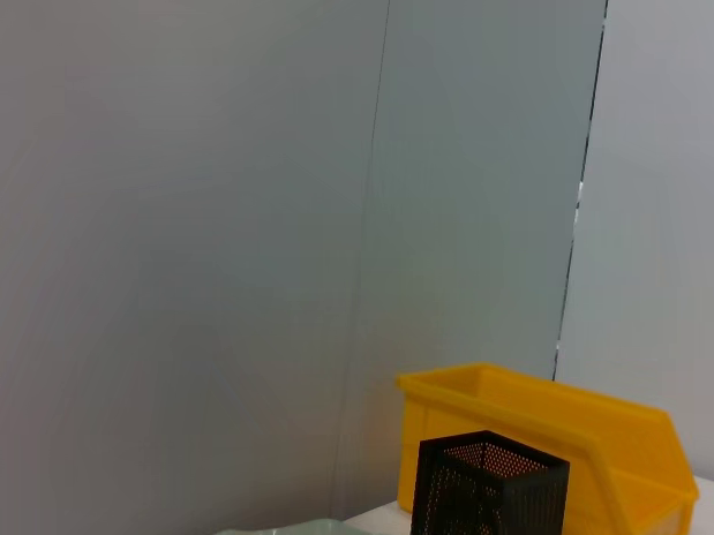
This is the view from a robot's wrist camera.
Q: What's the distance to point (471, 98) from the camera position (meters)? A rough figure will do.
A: 0.71 m
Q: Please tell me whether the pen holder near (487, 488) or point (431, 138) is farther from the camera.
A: point (431, 138)
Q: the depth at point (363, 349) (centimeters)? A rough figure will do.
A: 64 cm
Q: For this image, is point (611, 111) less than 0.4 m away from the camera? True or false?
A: false
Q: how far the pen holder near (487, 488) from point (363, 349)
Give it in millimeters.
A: 232 mm
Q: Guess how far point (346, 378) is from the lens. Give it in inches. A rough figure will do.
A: 25 in
